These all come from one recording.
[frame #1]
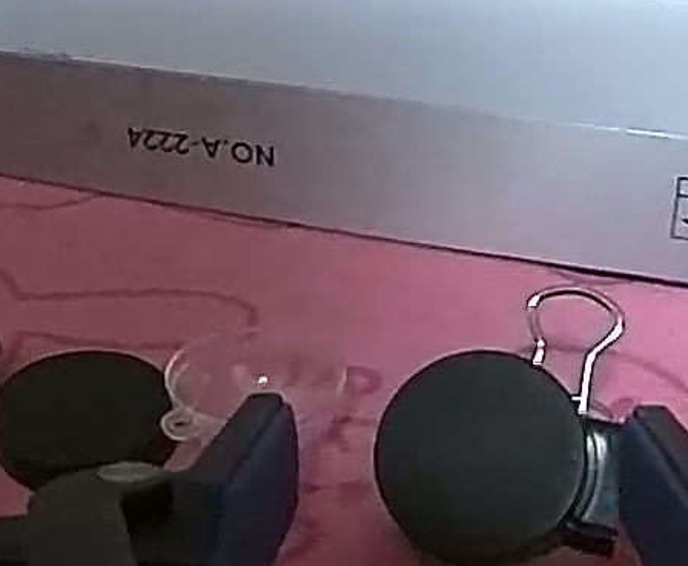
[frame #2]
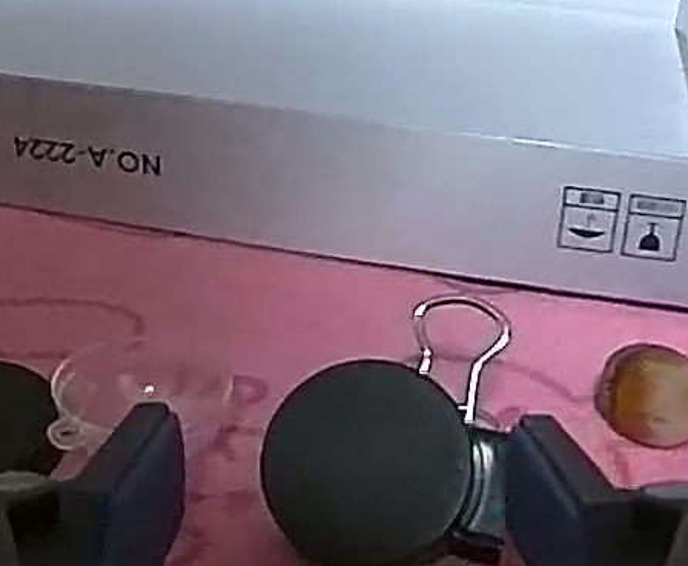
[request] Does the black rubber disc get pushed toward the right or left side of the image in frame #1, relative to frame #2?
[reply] right
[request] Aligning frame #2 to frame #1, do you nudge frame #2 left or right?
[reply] right
